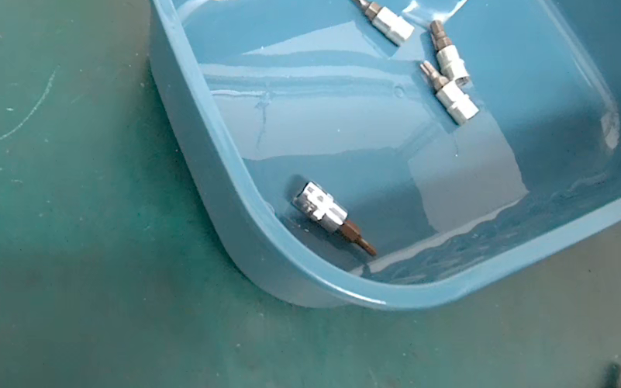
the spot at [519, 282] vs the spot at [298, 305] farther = spot at [519, 282]
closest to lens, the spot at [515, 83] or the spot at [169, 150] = spot at [169, 150]
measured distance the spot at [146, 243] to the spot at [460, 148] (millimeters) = 149
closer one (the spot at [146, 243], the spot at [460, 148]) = spot at [146, 243]
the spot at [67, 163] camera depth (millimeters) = 185
